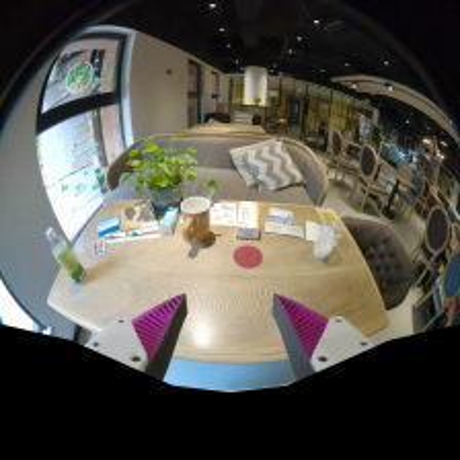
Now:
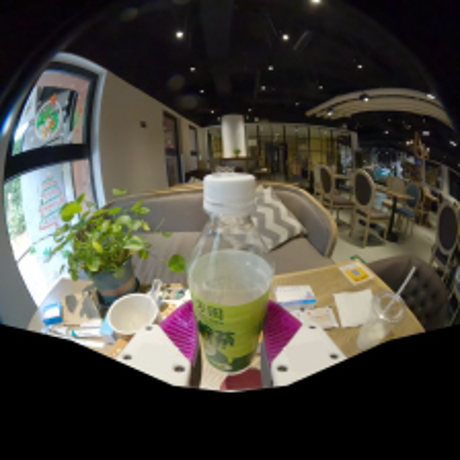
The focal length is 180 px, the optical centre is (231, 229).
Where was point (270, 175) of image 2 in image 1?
[286, 126]
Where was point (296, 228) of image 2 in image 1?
[297, 178]
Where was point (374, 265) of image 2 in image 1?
[349, 220]
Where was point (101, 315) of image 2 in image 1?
[156, 217]
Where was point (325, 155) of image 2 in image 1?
[344, 120]
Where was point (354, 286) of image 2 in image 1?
[322, 221]
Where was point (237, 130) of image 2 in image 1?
[259, 81]
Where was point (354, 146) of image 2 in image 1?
[374, 121]
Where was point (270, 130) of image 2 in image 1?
[292, 84]
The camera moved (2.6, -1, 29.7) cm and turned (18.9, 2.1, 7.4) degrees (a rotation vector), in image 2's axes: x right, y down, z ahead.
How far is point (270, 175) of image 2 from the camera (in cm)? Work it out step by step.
In image 1: (286, 126)
Lens distortion: too large to triangulate
Estimated depth ~ 543.6 cm
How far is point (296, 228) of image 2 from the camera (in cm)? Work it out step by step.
In image 1: (297, 178)
Lens distortion: too large to triangulate
Estimated depth ~ 112.0 cm
